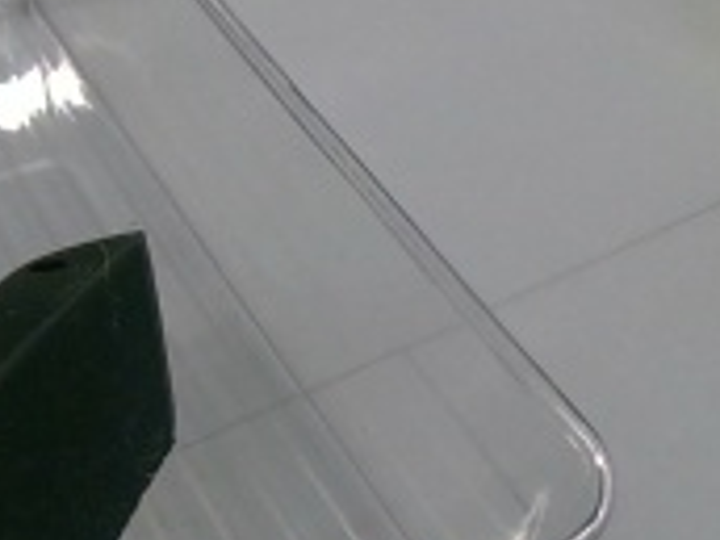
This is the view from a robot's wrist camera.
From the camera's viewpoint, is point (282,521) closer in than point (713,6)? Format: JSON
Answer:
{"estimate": true}
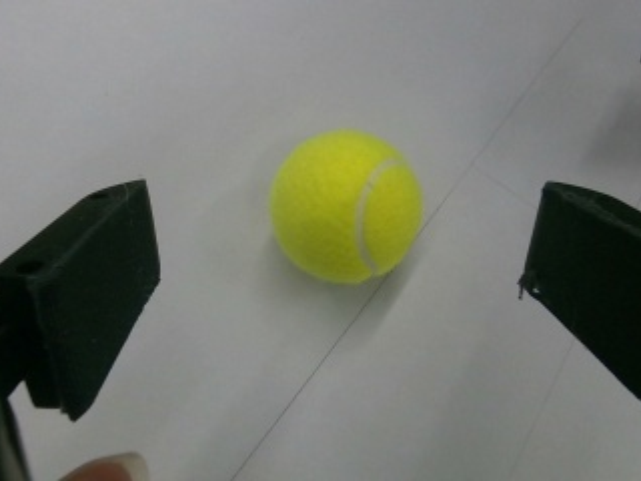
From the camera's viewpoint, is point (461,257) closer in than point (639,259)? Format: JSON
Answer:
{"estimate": false}
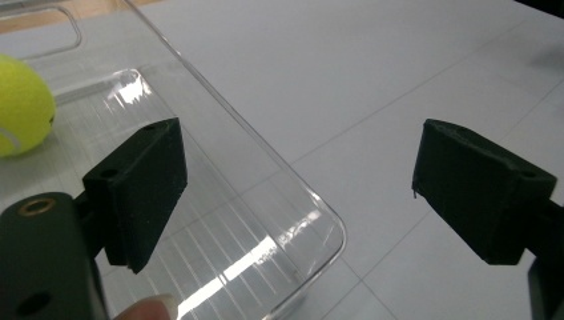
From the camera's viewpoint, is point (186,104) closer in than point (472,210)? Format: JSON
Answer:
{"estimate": false}
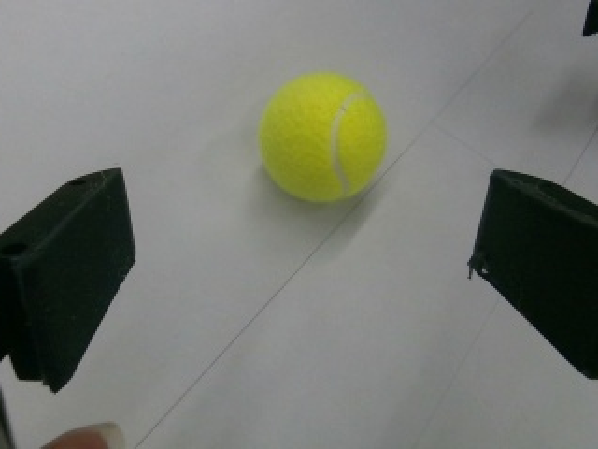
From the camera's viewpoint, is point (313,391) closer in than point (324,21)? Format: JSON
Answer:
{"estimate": true}
